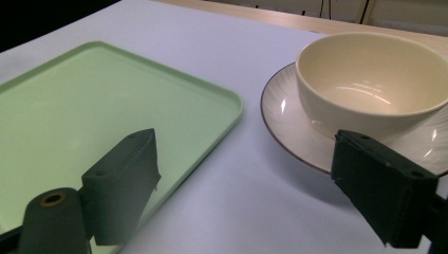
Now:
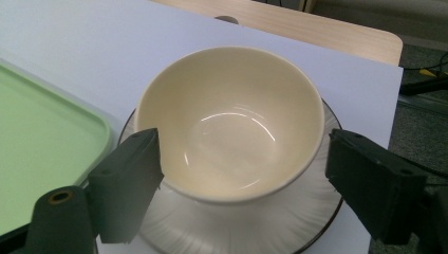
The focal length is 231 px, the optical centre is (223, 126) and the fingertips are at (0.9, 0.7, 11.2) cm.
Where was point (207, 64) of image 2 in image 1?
[334, 46]
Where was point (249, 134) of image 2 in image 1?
[365, 104]
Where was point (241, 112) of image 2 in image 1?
[356, 88]
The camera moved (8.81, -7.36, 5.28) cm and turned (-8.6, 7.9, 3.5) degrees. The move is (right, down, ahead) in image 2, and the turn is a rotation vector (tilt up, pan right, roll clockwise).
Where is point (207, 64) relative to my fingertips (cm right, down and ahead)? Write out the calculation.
In image 1: (334, 46)
Lens distortion: small
Without the rotation = (334, 46) rotated by (8.6, -7.9, -3.5) degrees = (297, 4)
Disparity in x = 297 − 207 = 90 px
Pixels from centre = 297 − 223 = 74 px
Depth = (focal length × move right − pixels from centre × move ahead) ÷ disparity = (231 × 8.81 − 74 × 5.28) ÷ 90 = (2035.11 − 390.72) ÷ 90 = 1644.39 ÷ 90 = 18.3 cm
Right of the camera = (x − centre x) × depth ÷ focal length = (207 − 223) × 18.3 ÷ 231 = -1.3 cm
Down from the camera = (y − centre y) × depth ÷ focal length = (64 − 126) × 18.3 ÷ 231 = -4.9 cm
Offset = (right, down, depth) − fingertips = (-1.3, -4.9, 18.3) − (0.9, 0.7, 11.2) = (-2.2, -5.6, 7.1) cm
Is that point where the fingertips would close? no
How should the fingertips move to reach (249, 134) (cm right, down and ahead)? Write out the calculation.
In image 1: (365, 104)
Lens distortion: small
Without the rotation = (365, 104) rotated by (8.6, -7.9, -3.5) degrees = (325, 64)
Disparity in x = 325 − 249 = 76 px
Pixels from centre = 325 − 223 = 102 px
Depth = (focal length × move right − pixels from centre × move ahead) ÷ disparity = (231 × 8.81 − 102 × 5.28) ÷ 76 = (2035.11 − 538.56) ÷ 76 = 1496.55 ÷ 76 = 19.7 cm
Right of the camera = (x − centre x) × depth ÷ focal length = (249 − 223) × 19.7 ÷ 231 = 2.2 cm
Down from the camera = (y − centre y) × depth ÷ focal length = (134 − 126) × 19.7 ÷ 231 = 0.7 cm
Offset = (right, down, depth) − fingertips = (2.2, 0.7, 19.7) − (0.9, 0.7, 11.2) = (1.3, 0.0, 8.5) cm
Is that point where the fingertips would close? no
